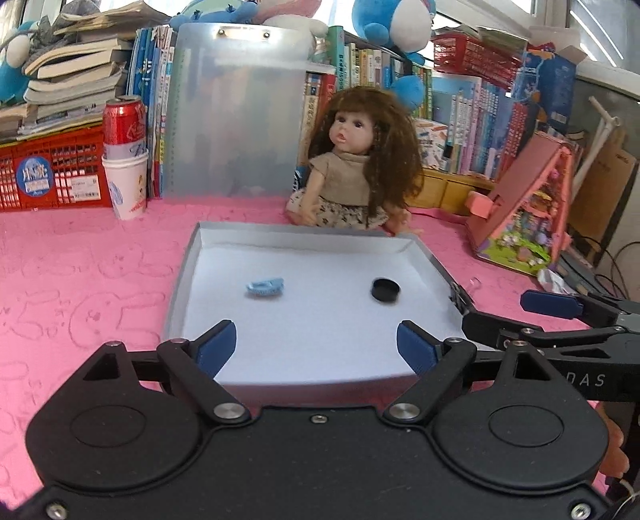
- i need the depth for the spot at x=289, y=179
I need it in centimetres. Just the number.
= 49.8
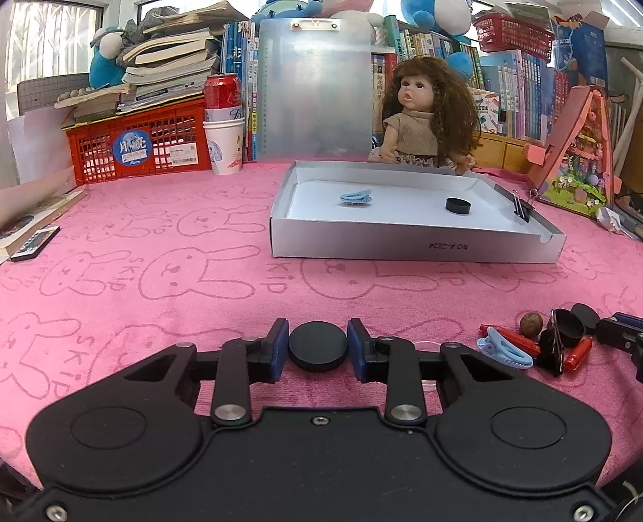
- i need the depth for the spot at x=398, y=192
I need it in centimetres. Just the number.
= 41.1
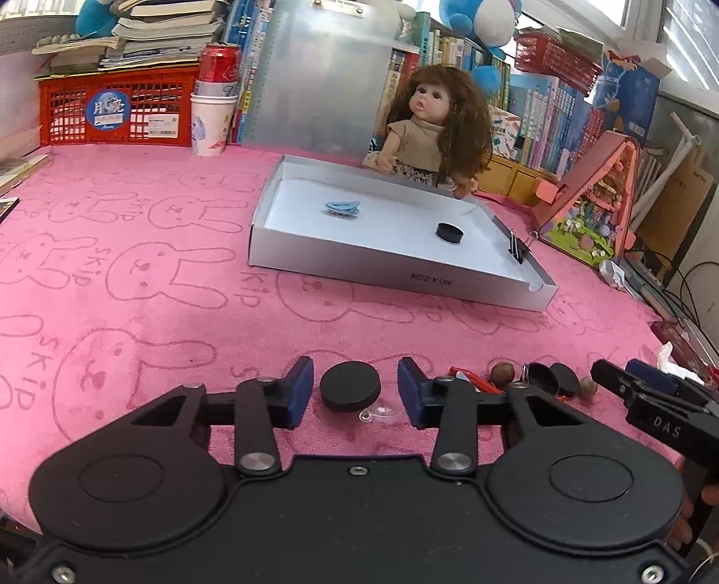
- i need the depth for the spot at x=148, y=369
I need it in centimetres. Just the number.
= 16.0
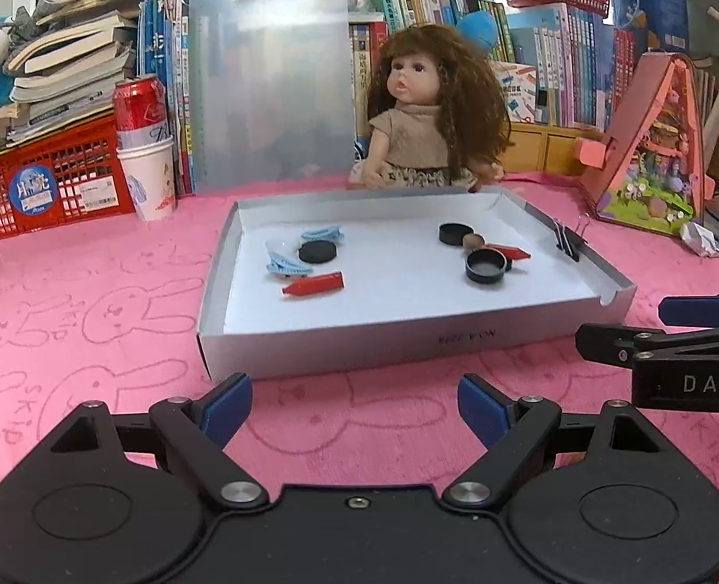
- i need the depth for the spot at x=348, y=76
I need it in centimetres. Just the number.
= 47.6
